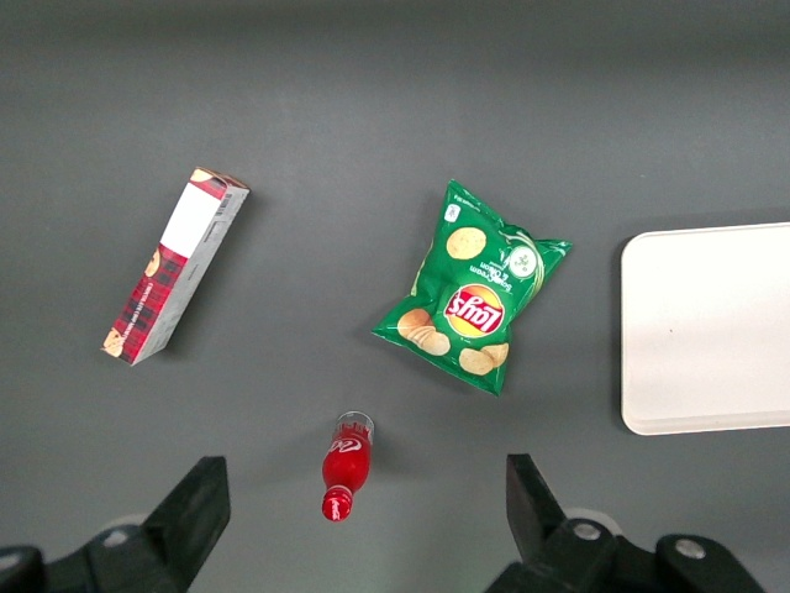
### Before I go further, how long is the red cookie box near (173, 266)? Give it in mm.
Roughly 229 millimetres.

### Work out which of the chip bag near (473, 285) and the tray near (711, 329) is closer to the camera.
The chip bag.

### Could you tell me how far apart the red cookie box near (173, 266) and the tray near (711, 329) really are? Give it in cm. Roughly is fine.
Roughly 64 centimetres.

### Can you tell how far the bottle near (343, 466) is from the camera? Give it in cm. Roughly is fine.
Roughly 47 centimetres.

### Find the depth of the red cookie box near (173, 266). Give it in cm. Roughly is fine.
Roughly 51 centimetres.

